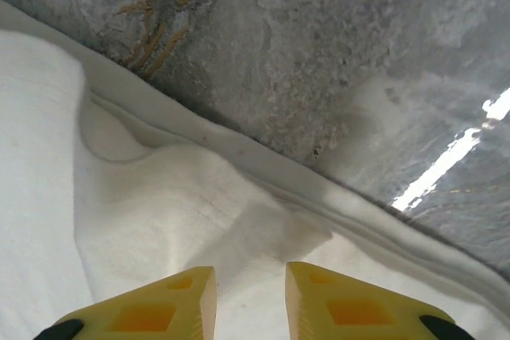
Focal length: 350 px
To bring the tool in line with the t-shirt at (183, 229), nudge it left.
For the fingertips to be even with the t-shirt at (183, 229), the arm must advance 23 millimeters.
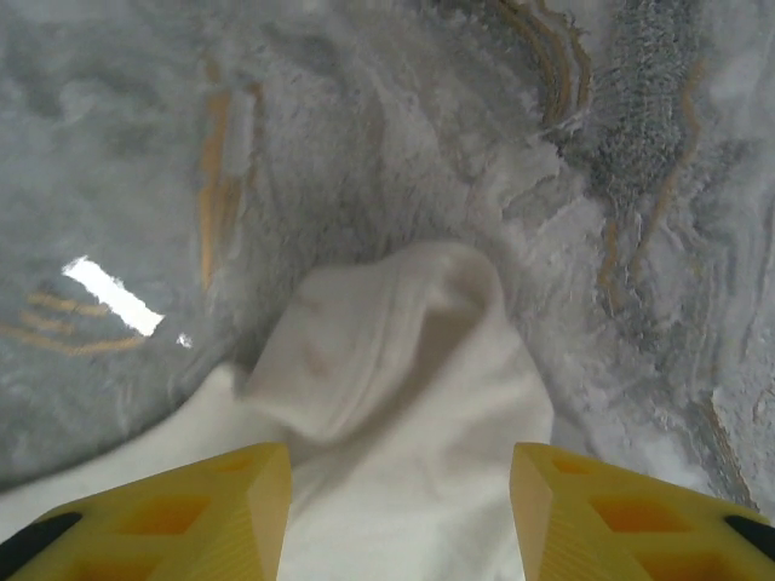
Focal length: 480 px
For the fingertips to be even with the t-shirt at (400, 363), the arm must advance 26 millimeters.
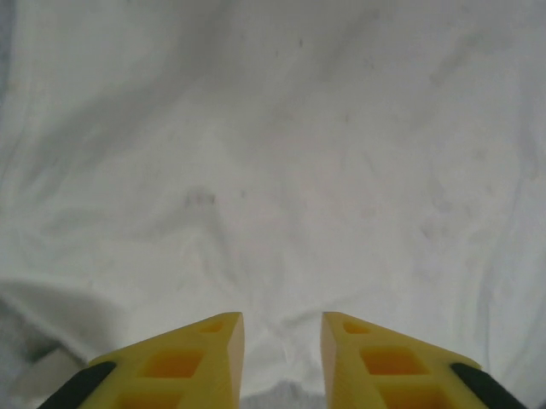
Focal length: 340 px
For the fingertips to be even with the shirt at (273, 170), the arm must advance 96 millimeters.
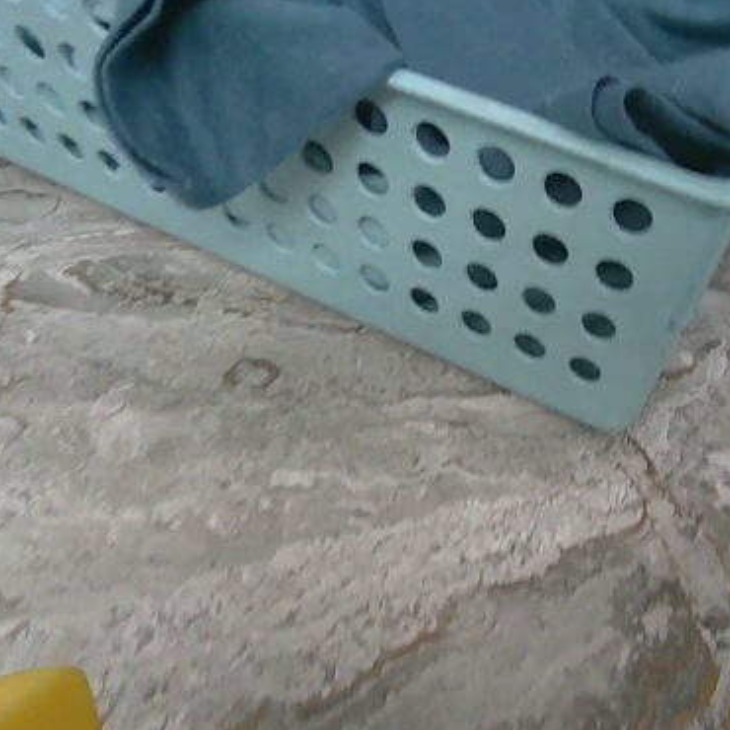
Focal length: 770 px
For the fingertips to be even with the basket at (504, 229), the arm must advance 102 millimeters.
